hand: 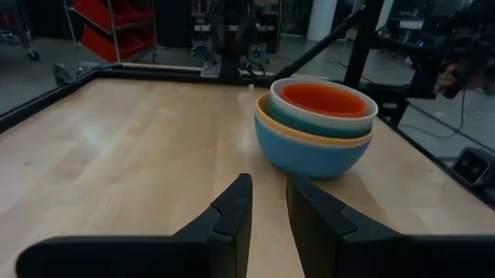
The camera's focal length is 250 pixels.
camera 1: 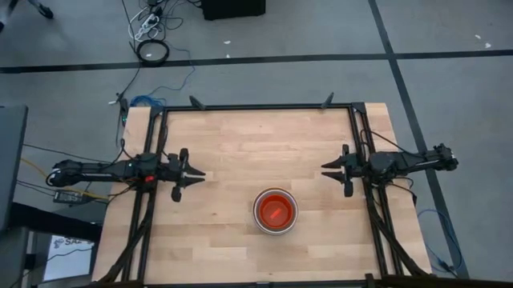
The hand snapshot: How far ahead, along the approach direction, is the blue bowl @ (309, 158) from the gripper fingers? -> roughly 19.9 cm
